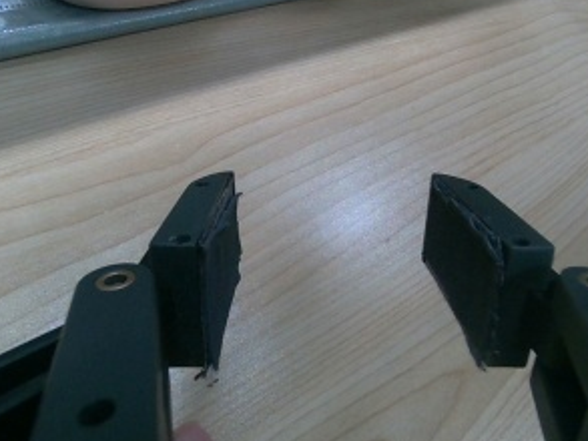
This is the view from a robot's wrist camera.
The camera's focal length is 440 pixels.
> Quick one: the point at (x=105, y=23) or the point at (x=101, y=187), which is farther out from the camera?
The point at (x=105, y=23).
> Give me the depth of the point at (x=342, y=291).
Approx. 15.8 centimeters.
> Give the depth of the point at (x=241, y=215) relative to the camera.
Approx. 16.6 centimeters.
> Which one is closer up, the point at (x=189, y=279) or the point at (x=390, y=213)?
The point at (x=189, y=279).
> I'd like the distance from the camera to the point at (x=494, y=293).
Approx. 8.0 centimeters.
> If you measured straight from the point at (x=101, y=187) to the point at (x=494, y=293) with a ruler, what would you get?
Approx. 13.5 centimeters.
